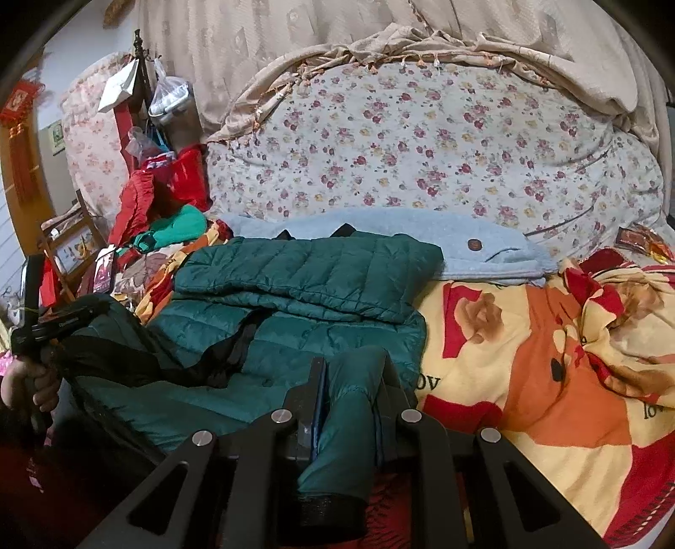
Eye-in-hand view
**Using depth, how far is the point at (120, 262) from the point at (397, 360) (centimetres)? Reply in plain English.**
Around 74.7 cm.

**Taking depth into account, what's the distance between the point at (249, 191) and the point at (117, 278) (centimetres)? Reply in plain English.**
My estimate is 49.3 cm.

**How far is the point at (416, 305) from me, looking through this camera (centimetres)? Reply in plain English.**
The point at (416, 305) sits about 35.5 cm away.

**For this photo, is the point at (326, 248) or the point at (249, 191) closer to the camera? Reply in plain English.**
The closer one is the point at (326, 248).

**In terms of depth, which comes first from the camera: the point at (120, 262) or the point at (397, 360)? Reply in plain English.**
The point at (397, 360).

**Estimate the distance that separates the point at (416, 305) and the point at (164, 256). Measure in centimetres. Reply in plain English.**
The distance is about 65.4 cm.

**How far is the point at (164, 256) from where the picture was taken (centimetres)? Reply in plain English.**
Depth: 59.7 cm.

